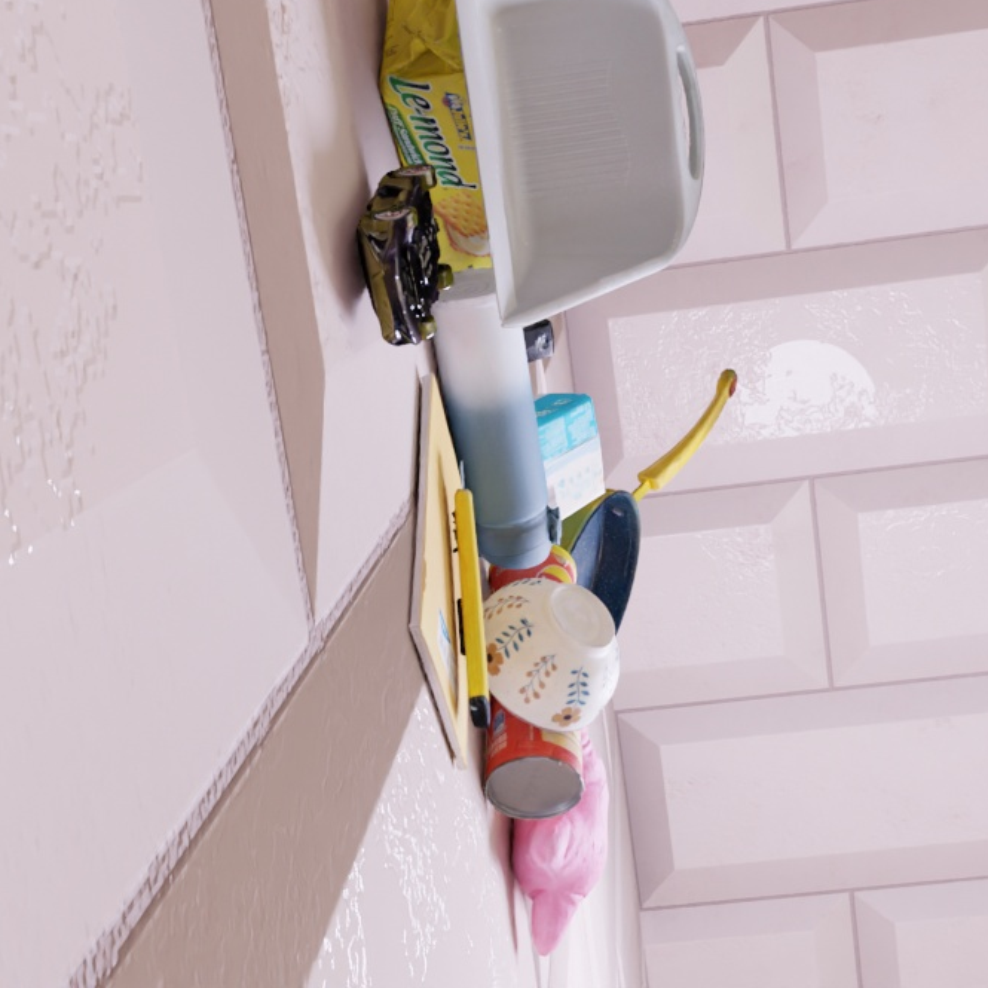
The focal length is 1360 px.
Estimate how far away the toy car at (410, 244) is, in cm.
72.0
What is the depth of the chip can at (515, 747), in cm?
101.2
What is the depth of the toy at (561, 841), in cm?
106.8
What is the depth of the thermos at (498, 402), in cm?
97.3
